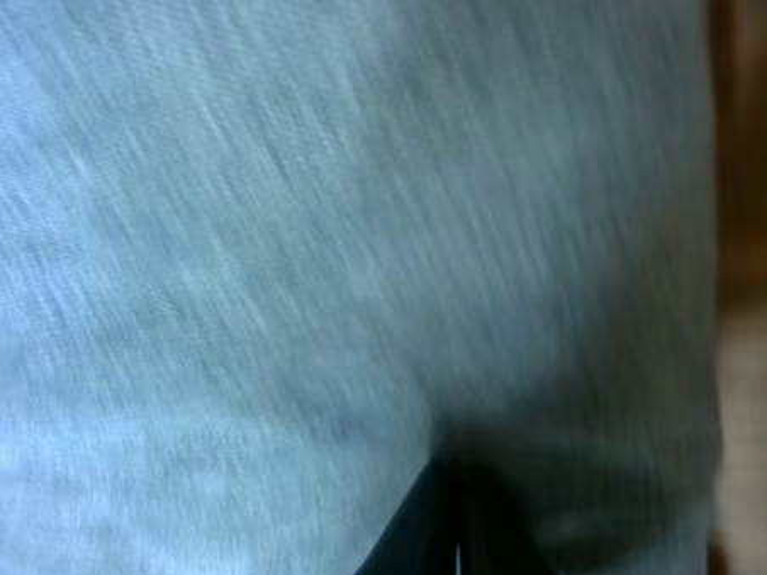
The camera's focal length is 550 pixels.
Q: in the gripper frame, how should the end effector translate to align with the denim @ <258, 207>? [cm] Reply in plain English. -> Just 3.1 centimetres left and 4.7 centimetres up.
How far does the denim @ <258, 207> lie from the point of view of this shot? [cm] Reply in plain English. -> 8.6 centimetres or so.
